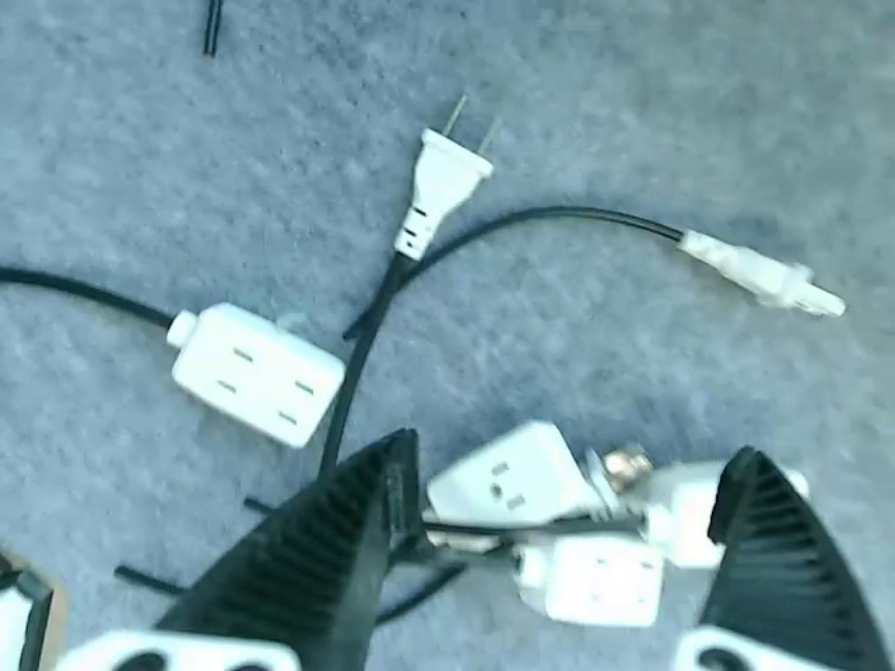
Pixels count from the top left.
Query: Suppose a haze effect is added that grows stronger toward the bottom of the picture; which of the white outlet block at (259, 369) or the loose two-prong plug looks hazier?
Result: the white outlet block
Query: When the white outlet block at (259, 369) is pulled away from the loose two-prong plug, which side of the white outlet block at (259, 369) goes last, left or right?
Result: right
Query: Which direction, as seen by the camera, would carry the loose two-prong plug toward the white outlet block at (259, 369) rather than away from it: right or left?
Result: left
